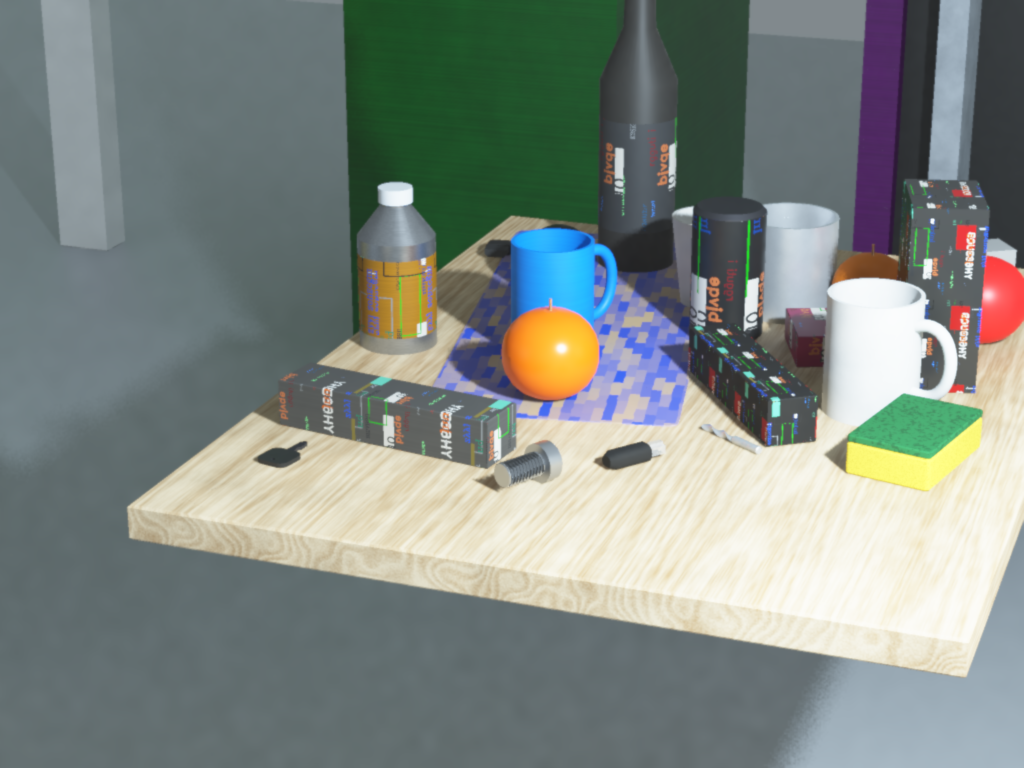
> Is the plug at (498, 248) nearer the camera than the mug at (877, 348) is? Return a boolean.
false
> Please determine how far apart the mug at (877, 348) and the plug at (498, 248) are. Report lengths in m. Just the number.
0.55
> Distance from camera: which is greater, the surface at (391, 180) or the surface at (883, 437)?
surface at (391, 180)
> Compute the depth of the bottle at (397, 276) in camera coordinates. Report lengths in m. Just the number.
1.88
